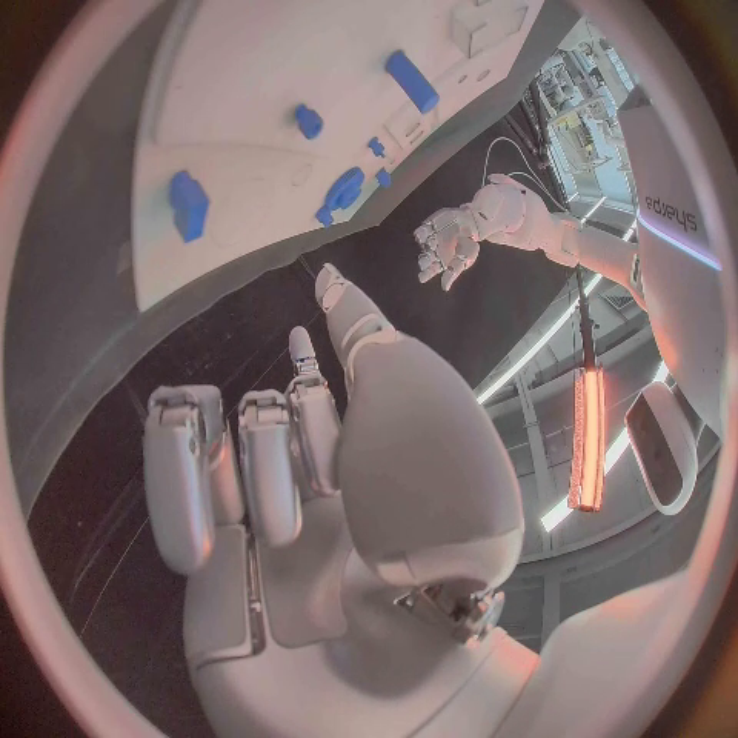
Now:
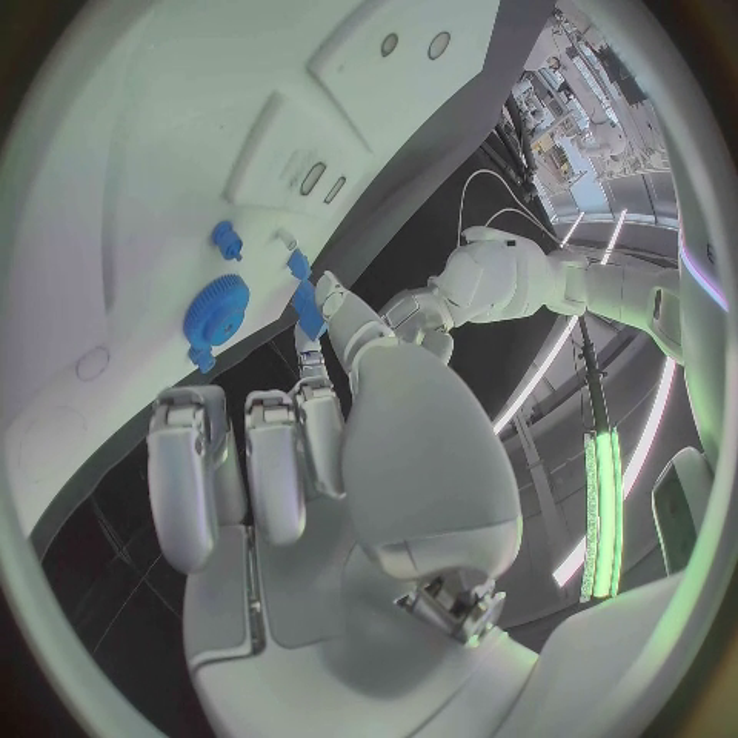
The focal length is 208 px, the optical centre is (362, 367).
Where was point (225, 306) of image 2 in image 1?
[354, 185]
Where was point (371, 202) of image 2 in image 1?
[422, 149]
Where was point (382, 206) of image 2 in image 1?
[426, 153]
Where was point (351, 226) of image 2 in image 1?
[406, 163]
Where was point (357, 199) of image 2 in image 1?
[417, 145]
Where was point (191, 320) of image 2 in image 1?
[334, 186]
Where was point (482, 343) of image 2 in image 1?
[492, 291]
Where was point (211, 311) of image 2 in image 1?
[347, 185]
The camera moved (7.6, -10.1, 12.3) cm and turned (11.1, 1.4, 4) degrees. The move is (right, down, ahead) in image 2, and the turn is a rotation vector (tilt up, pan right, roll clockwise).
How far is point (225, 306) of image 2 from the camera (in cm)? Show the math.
In image 1: (354, 185)
Lens distortion: too large to triangulate
Depth: about 13.5 cm
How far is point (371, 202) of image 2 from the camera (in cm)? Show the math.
In image 1: (422, 149)
Lens distortion: too large to triangulate
Depth: about 26.1 cm
